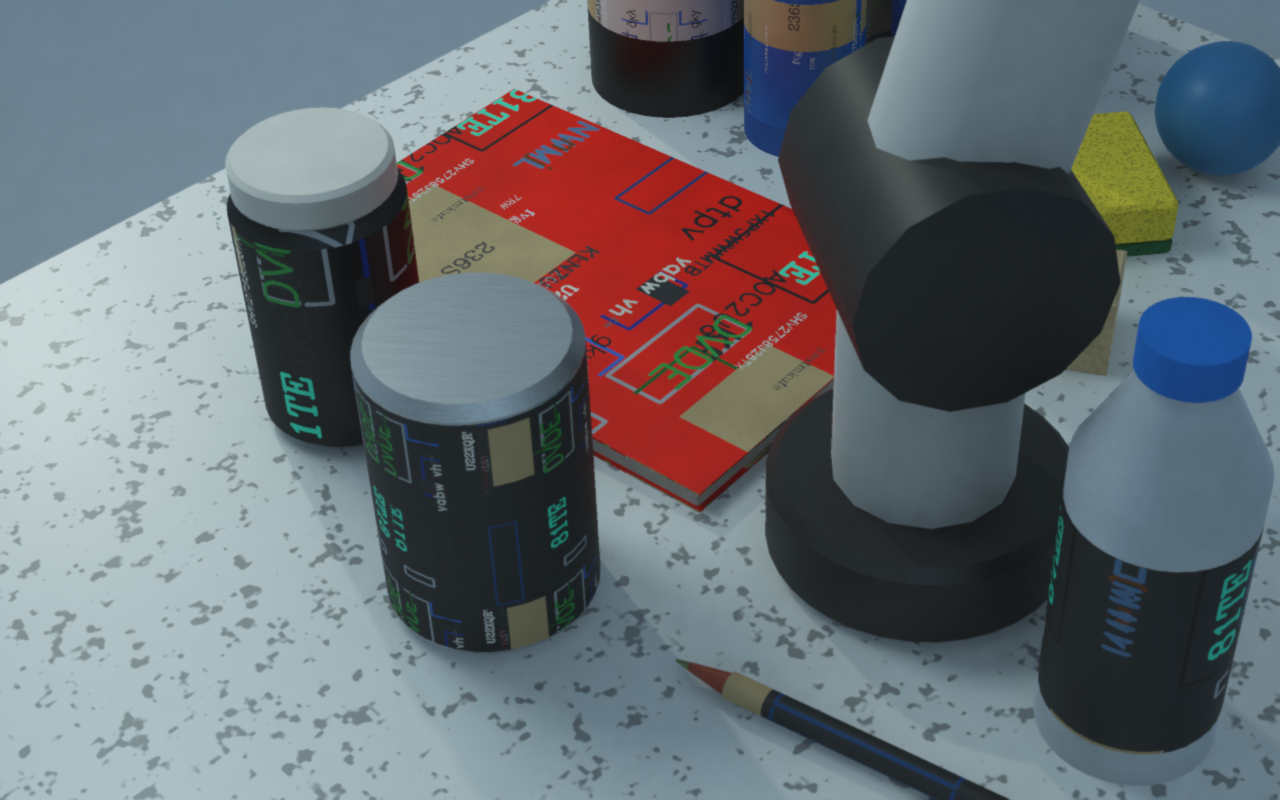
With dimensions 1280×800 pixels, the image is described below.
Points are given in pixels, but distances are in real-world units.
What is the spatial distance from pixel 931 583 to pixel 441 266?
0.274 meters

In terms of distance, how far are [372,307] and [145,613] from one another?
13.2 cm

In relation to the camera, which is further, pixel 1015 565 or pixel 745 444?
pixel 745 444

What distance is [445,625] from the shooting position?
67.2 cm

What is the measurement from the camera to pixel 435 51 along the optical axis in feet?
9.269

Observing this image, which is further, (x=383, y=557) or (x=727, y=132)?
(x=727, y=132)

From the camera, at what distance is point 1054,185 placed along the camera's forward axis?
0.579 meters

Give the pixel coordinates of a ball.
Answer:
(1220, 108)

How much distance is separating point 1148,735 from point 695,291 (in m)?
0.279

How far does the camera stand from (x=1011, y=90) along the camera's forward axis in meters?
0.567

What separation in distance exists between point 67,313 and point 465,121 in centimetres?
19.8

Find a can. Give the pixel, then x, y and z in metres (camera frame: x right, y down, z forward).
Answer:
(480, 459), at (-0.049, 0.018, 0.621)

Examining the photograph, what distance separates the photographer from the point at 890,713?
2.155 feet

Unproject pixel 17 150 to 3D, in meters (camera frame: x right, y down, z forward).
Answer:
(-0.816, -0.327, 2.668)

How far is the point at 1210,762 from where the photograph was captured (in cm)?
63.8

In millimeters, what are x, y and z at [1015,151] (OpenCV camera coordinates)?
(107, -71, 578)

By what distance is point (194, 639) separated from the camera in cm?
69.2

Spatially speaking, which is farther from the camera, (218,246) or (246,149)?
(218,246)

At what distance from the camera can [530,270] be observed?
0.829 meters
